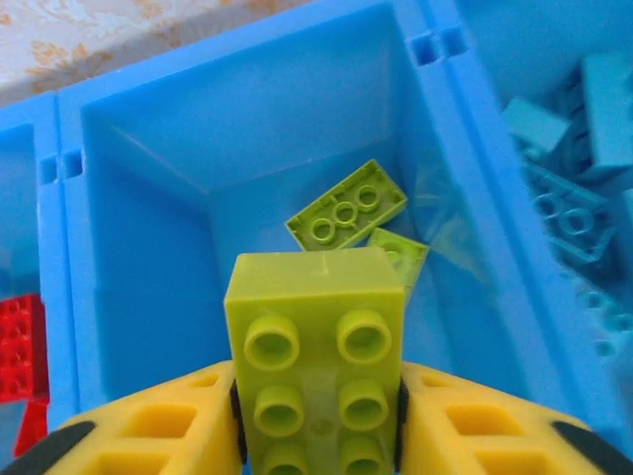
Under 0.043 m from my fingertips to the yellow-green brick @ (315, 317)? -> yes
